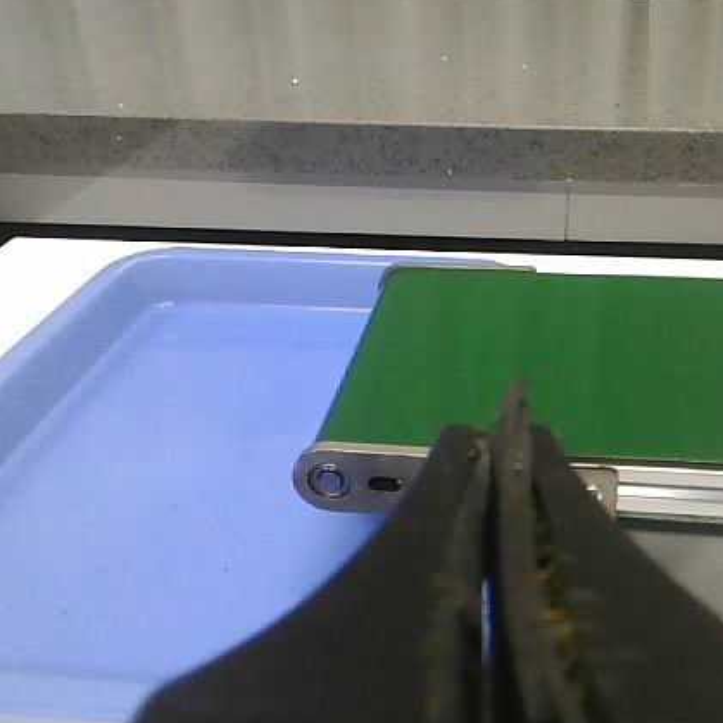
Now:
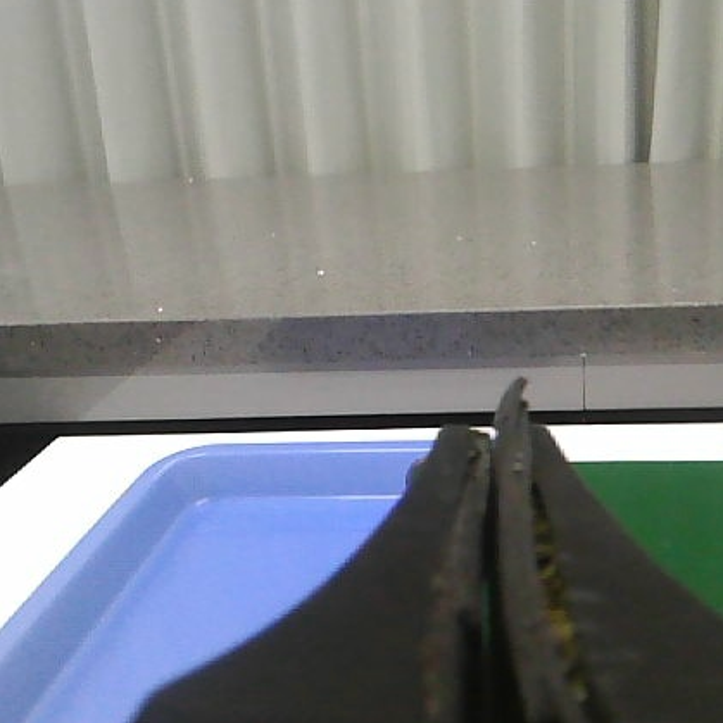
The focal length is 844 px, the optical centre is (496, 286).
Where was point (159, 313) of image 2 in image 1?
[120, 109]
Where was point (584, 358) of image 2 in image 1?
[569, 184]
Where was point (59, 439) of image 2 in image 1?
[14, 239]
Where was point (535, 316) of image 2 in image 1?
[522, 135]
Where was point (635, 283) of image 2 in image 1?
[629, 109]
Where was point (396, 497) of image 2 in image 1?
[367, 310]
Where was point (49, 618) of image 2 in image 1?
[2, 399]
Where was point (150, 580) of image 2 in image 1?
[111, 373]
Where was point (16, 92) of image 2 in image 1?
out of view
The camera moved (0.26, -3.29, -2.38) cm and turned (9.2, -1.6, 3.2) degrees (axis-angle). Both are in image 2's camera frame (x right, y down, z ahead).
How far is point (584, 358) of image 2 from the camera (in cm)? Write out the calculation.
In image 1: (569, 184)
Lens distortion: small
With the camera's turn undone = (569, 184) rotated by (-9.2, 1.6, -3.2) degrees = (590, 315)
Disparity in y = 315 - 358 = -43 px
Pixels from centre = 315 - 286 = 29 px
Depth = (focal length * move down - pixels from centre * move ahead) / disparity = (844 * (-3.29) - 29 * (-2.38)) / (-43) = (-2776.76 - (-69.02)) / (-43) = -2707.74 / (-43) = 63.0 cm
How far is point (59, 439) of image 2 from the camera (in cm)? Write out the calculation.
In image 1: (14, 239)
Lens distortion: small
With the camera's turn undone = (14, 239) rotated by (-9.2, 1.6, -3.2) degrees = (44, 401)
Disparity in y = 401 - 439 = -38 px
Pixels from centre = 401 - 286 = 115 px
Depth = (focal length * move down - pixels from centre * move ahead) / disparity = (844 * (-3.29) - 115 * (-2.38)) / (-38) = (-2776.76 - (-273.7)) / (-38) = -2503.06 / (-38) = 65.9 cm
